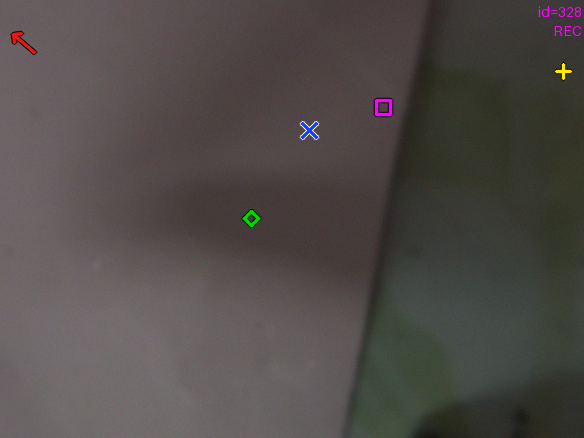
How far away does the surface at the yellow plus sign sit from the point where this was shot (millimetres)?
77 mm.
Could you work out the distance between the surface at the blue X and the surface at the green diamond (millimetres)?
19 mm.
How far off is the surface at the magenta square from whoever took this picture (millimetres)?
86 mm.
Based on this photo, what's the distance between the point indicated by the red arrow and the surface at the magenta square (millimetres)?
73 mm.
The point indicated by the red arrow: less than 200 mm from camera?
Yep.
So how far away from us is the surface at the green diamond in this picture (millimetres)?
103 mm.
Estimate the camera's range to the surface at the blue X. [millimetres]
92 mm.
